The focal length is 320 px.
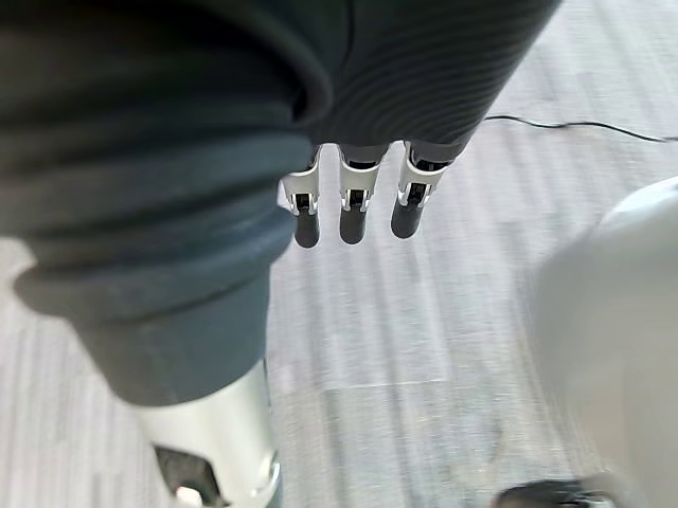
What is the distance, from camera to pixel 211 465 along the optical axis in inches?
2.53

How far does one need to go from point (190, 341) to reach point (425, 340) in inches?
20.84

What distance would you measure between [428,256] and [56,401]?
987mm

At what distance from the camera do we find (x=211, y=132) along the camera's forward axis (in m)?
0.05

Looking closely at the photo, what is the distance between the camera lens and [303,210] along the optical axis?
0.15 metres

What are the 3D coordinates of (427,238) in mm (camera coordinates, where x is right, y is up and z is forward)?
(173, 51, 573)

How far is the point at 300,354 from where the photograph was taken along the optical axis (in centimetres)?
60.5

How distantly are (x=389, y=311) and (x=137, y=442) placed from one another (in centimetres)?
62.1

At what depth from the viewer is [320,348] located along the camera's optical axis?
0.59 metres

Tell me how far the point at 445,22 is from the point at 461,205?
552mm

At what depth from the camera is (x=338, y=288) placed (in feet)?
2.00

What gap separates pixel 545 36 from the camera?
569 mm

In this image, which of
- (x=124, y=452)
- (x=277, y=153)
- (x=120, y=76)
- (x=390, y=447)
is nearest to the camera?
(x=120, y=76)

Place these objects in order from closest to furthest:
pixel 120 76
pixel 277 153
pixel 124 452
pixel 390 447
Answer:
pixel 120 76 < pixel 277 153 < pixel 390 447 < pixel 124 452

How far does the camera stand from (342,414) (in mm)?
555

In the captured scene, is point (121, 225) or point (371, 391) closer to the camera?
point (121, 225)

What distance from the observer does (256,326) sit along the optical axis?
67mm

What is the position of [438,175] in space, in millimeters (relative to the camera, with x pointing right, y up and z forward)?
(49, 42, 145)

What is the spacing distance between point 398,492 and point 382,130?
0.58 metres

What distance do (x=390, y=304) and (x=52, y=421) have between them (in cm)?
91.6

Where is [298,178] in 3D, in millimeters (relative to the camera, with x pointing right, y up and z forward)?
(-13, 35, 127)

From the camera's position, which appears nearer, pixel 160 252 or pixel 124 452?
pixel 160 252

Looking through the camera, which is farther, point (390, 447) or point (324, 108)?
point (390, 447)
